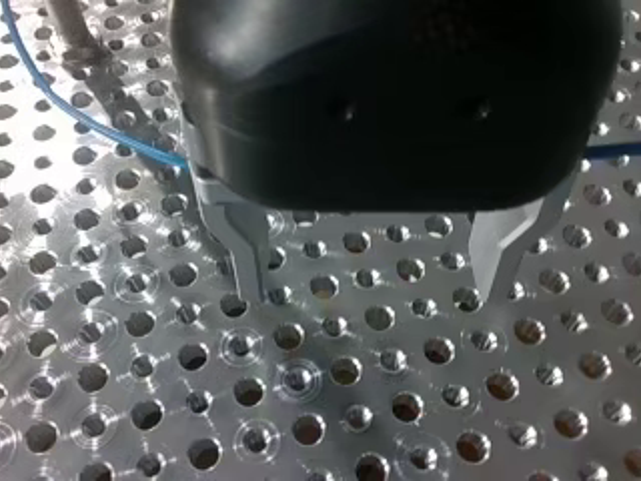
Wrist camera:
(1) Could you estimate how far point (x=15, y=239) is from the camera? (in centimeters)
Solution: 20.2 cm, roughly.
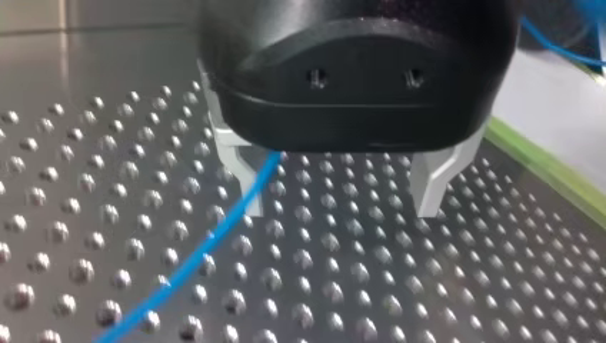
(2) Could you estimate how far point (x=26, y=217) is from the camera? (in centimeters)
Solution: 16.7 cm, roughly.
